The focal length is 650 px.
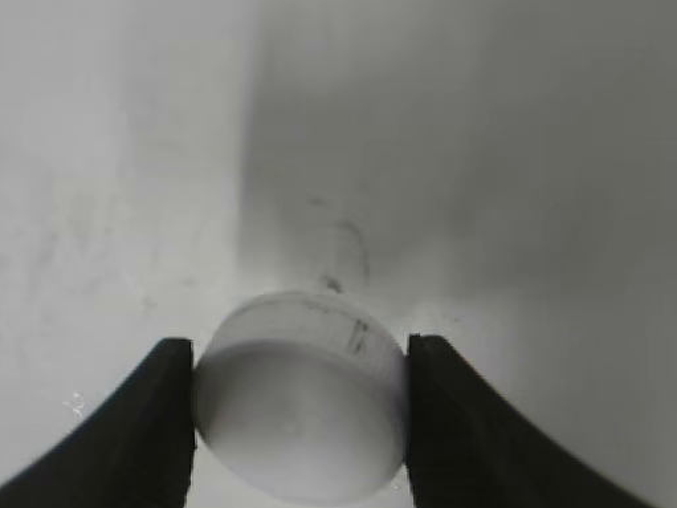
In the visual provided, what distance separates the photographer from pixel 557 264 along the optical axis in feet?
0.441

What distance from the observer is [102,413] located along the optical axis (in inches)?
3.52

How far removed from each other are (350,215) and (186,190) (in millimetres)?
37

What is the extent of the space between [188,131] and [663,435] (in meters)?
0.120

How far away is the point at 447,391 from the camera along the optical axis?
0.315 feet

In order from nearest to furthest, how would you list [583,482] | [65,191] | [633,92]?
[583,482], [633,92], [65,191]

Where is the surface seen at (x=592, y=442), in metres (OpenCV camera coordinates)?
(0.056, 0.041, 0.147)

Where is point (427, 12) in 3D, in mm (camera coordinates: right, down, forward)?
(16, -45, 122)

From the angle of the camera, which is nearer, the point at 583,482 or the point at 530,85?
the point at 583,482

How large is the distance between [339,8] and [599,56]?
48 millimetres

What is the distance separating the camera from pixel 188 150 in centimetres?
13.8

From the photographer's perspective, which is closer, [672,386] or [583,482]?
[583,482]

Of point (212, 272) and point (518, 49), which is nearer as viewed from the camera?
point (518, 49)

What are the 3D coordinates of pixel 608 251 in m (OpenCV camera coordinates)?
(0.053, -0.001, 0.132)

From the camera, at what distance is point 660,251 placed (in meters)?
0.130

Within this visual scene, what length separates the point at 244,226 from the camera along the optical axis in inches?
5.60

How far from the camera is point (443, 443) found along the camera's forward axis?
96mm

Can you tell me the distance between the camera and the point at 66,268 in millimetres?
154

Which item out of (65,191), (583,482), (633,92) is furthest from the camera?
(65,191)

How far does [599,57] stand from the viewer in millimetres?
120

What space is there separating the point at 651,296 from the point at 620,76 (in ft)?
0.144

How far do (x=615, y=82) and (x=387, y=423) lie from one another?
0.074 m

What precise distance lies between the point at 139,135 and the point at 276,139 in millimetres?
30
